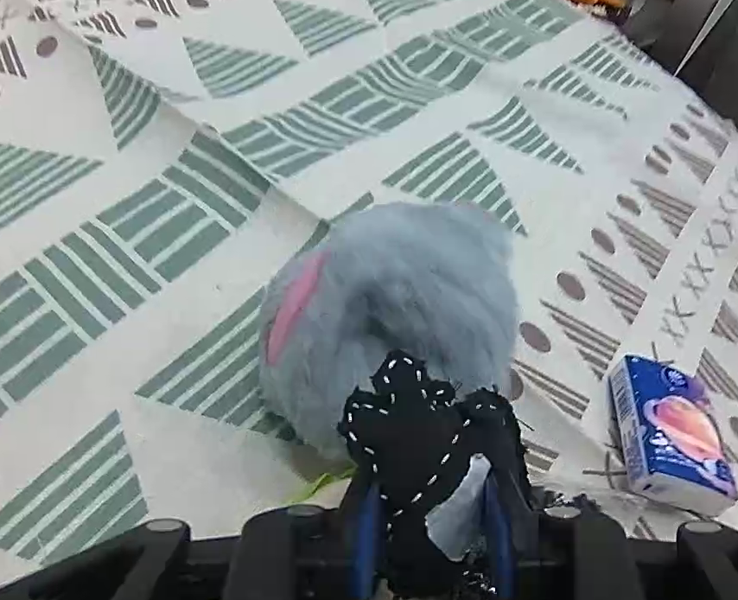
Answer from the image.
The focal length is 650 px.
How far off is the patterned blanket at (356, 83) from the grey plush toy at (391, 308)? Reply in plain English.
My estimate is 0.240 m.
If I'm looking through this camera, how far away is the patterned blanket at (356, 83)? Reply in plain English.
Roughly 0.379 m.
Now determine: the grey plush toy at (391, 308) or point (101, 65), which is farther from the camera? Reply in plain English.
Point (101, 65) is further away.
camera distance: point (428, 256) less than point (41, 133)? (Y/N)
Y.
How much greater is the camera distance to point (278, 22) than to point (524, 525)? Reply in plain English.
That's about 0.299 m.
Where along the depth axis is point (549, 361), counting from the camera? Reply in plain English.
It's roughly 0.279 m from the lens.
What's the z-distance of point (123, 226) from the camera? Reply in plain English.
It's about 0.272 m away.
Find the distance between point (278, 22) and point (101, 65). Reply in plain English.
About 0.135 m apart.
